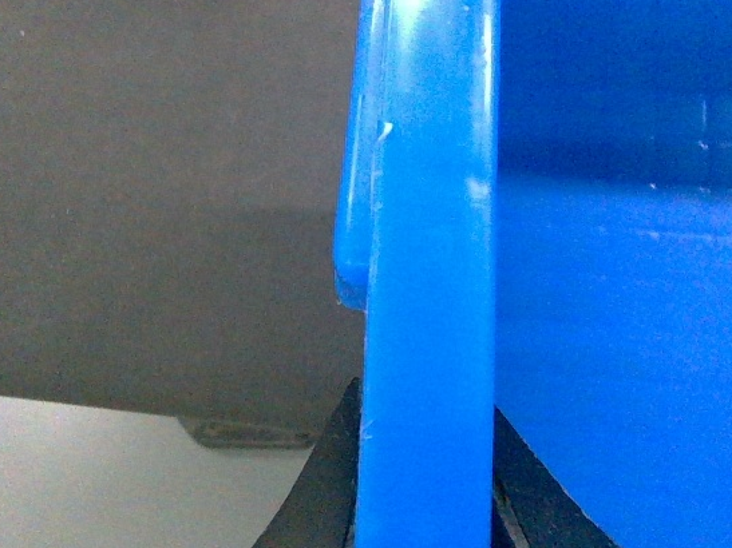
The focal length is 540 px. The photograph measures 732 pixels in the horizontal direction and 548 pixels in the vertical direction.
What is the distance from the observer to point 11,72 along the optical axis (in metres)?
0.565

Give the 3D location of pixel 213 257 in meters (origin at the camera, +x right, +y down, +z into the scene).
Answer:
(-0.117, -0.013, 0.414)

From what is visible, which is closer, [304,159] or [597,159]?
[597,159]

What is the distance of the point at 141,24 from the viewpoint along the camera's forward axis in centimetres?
56.6

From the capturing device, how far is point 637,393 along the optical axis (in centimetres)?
22.2

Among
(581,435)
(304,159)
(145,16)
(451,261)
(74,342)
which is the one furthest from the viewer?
(145,16)

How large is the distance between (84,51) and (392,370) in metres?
0.642

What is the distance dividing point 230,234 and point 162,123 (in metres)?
0.163

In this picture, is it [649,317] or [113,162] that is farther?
[113,162]

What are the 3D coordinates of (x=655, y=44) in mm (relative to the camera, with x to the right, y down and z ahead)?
(118, -94, 222)

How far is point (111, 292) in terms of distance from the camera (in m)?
0.402

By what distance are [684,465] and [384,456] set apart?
0.206m

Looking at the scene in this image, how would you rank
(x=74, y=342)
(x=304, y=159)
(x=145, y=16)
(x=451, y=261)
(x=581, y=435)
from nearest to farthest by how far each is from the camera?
(x=451, y=261) < (x=581, y=435) < (x=74, y=342) < (x=304, y=159) < (x=145, y=16)

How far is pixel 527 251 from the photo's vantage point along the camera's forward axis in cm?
23.8

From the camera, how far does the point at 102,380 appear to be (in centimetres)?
35.6

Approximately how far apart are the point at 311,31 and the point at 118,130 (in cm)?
21.2

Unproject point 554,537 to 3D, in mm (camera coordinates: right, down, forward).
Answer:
(23, 32, 65)

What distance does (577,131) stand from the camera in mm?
247

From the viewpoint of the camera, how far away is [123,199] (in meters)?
0.454

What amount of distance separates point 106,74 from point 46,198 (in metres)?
0.172

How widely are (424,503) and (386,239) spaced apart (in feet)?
0.101

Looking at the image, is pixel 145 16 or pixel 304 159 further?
pixel 145 16

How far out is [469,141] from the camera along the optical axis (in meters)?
0.068
